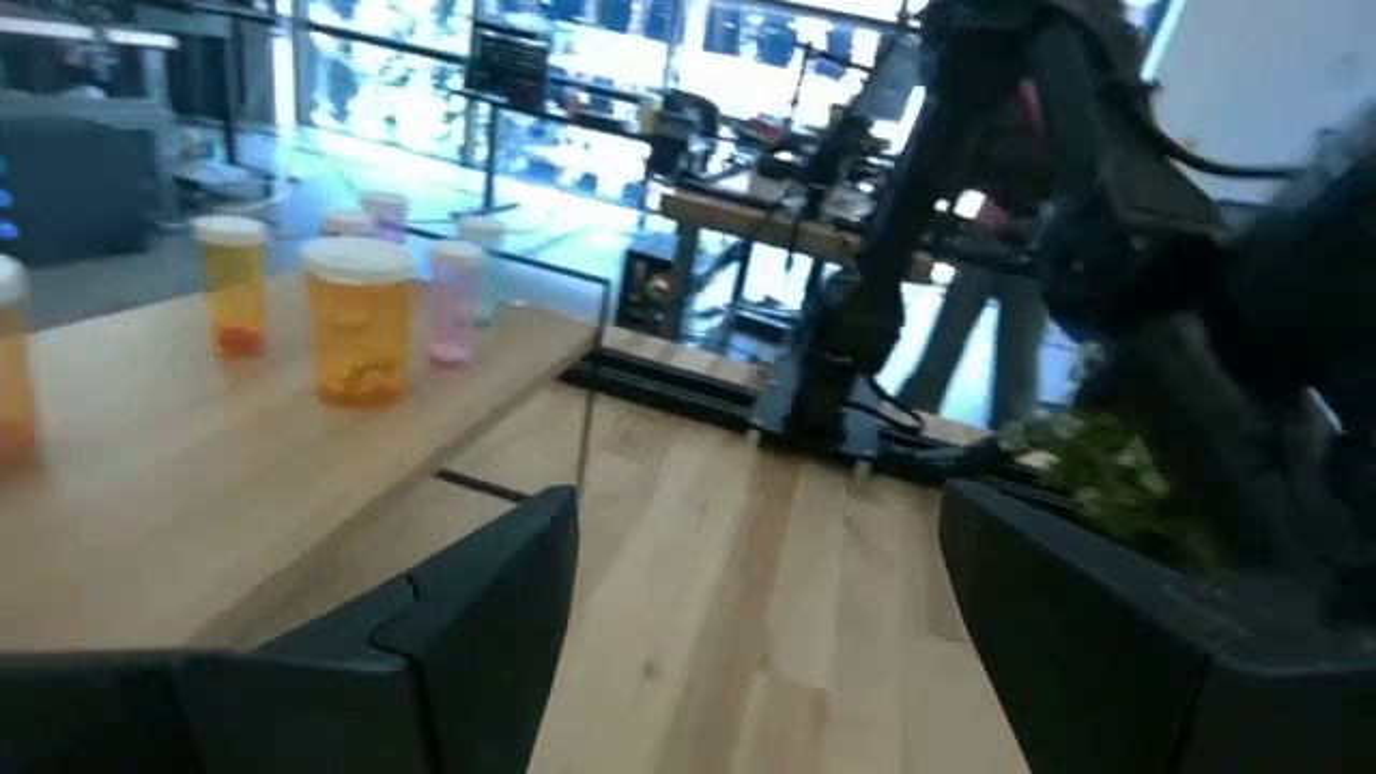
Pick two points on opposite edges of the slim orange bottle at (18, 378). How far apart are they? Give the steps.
Physical span ≈ 6.7 cm
Endpoints: (18, 263), (18, 465)
Span in the image = 465 - 263 = 202 px
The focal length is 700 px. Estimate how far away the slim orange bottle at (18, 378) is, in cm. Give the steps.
Distance from the camera = focal length * physical span / span in the image = 700 * 6.7 / 202 = 23.2 cm
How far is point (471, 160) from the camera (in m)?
4.451
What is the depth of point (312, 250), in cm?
28.7
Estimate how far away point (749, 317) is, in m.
3.039
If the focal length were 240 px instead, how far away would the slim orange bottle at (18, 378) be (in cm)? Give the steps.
Distance from the camera = focal length * physical span / span in the image = 240 * 6.7 / 202 = 8.0 cm
